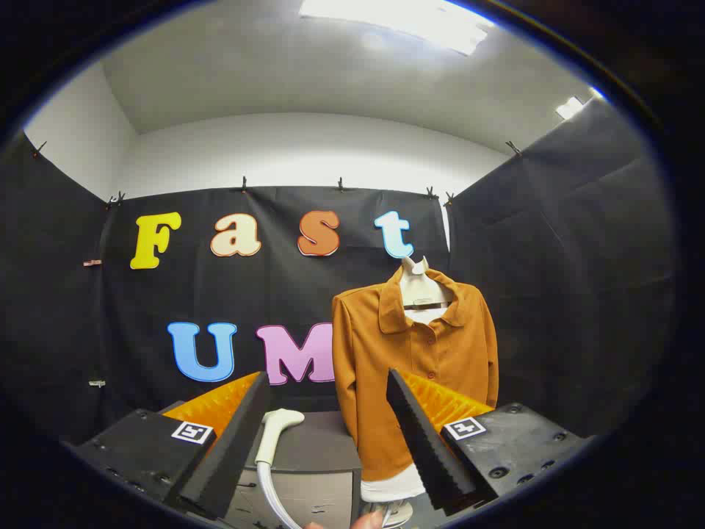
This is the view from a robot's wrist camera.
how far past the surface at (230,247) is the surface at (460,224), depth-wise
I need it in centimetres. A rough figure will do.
31
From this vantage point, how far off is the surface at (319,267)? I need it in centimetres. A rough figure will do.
107
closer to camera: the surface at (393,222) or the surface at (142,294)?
surface at (142,294)
